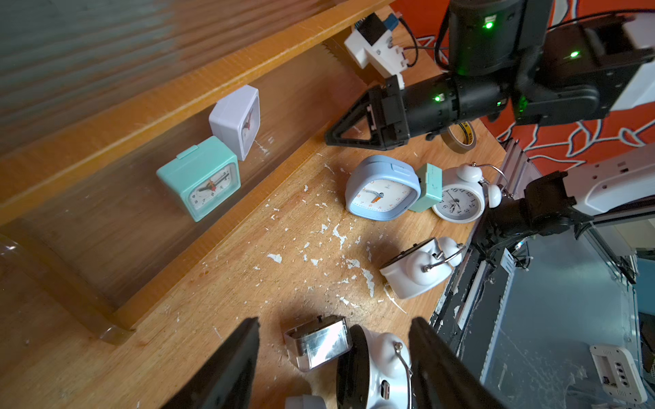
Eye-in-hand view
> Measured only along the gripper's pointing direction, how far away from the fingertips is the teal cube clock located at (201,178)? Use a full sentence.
The remaining forward travel before the fingers are even with the teal cube clock located at (201,178) is 12.9 centimeters.
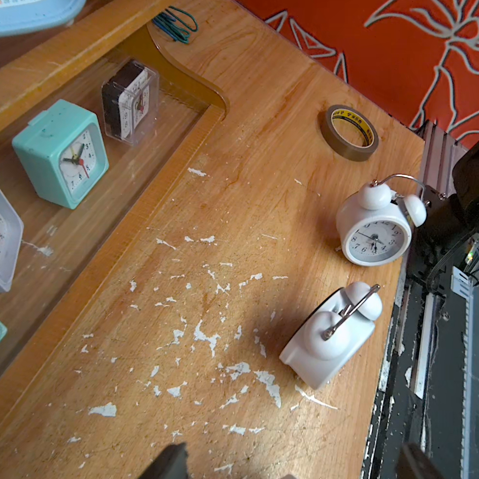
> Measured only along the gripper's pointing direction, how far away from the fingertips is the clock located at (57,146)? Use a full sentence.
The remaining forward travel before the fingers are even with the clock located at (57,146) is 19.8 centimeters.
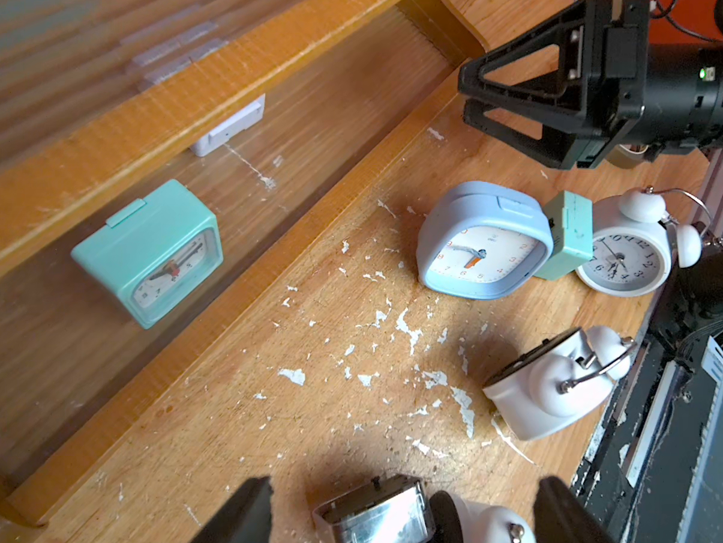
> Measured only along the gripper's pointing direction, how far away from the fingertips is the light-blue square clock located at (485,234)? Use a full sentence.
The remaining forward travel before the fingers are even with the light-blue square clock located at (485,234) is 21.4 centimeters.
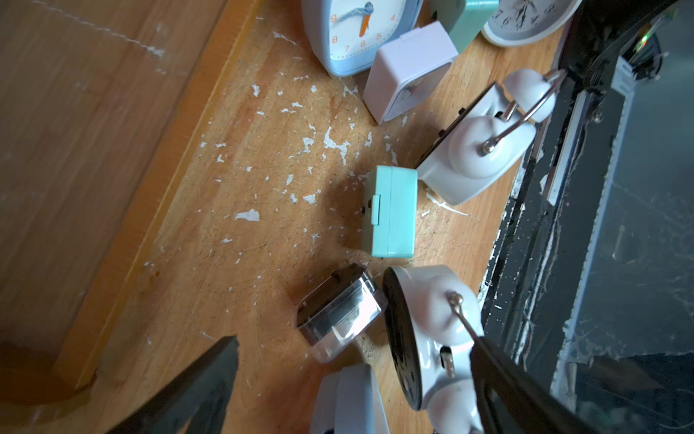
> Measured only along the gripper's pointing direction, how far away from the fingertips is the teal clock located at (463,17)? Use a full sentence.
The remaining forward travel before the fingers are even with the teal clock located at (463,17) is 18.6 centimeters.
